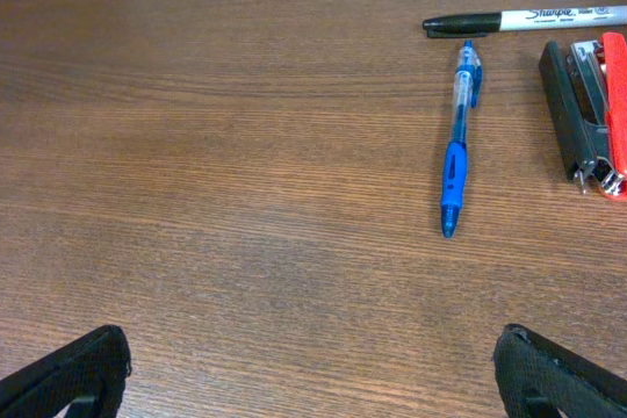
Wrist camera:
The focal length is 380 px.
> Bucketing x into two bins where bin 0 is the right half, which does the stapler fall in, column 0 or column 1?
column 0
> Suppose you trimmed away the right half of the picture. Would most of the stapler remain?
no
